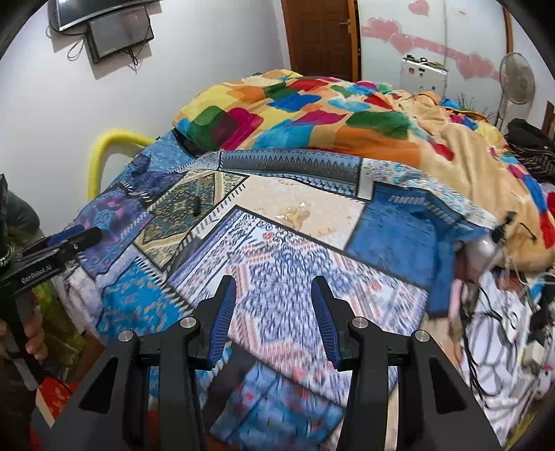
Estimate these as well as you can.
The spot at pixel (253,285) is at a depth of 26.6 centimetres.
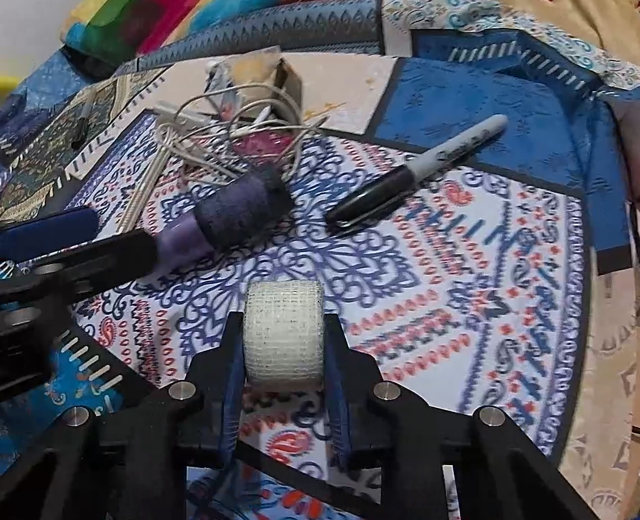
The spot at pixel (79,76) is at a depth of 51.4 centimetres.
